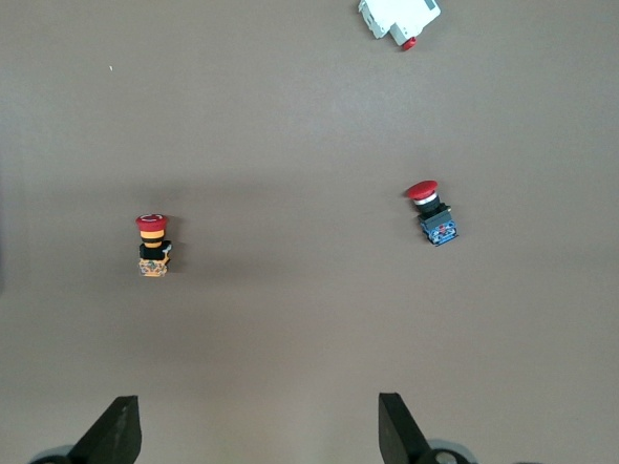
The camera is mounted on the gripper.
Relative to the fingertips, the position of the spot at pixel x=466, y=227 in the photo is higher.
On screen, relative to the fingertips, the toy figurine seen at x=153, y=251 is higher.
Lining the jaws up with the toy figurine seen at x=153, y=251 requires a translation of 6.1 inches left and 0.8 inches up.
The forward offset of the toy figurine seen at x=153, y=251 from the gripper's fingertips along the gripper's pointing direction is 14.3 inches.
